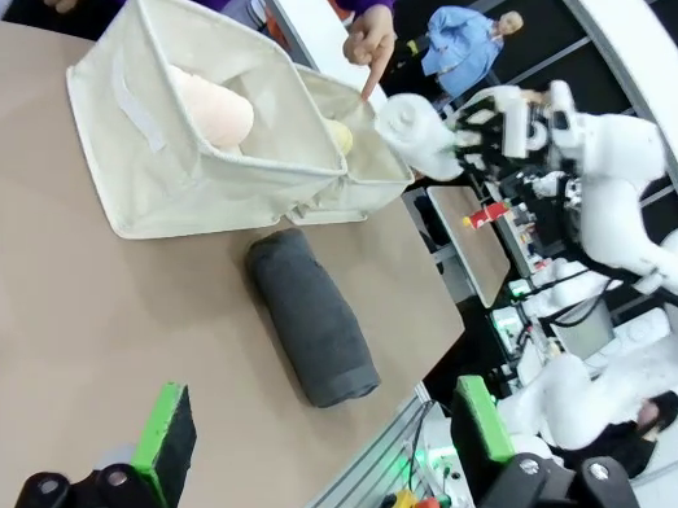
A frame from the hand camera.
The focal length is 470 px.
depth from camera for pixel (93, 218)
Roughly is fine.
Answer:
0.39 m.
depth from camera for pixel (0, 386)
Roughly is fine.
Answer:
0.25 m.
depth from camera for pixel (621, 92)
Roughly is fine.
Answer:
3.47 m.
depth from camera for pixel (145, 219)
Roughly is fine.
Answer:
0.41 m.
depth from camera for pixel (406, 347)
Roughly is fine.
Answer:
0.80 m.
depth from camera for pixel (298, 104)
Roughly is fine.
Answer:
0.61 m.
